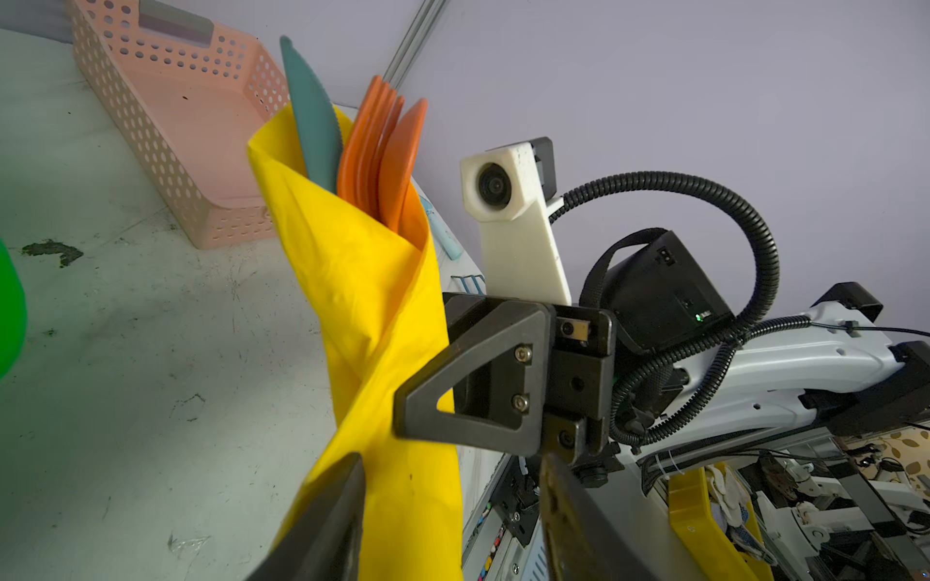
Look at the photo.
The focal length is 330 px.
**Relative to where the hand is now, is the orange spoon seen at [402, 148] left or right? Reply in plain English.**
Pretty sure it's left.

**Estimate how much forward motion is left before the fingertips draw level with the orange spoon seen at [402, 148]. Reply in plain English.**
Roughly 50 millimeters.

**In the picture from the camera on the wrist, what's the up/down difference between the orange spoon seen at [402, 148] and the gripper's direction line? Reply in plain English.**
Shift 78 millimeters up to line up.

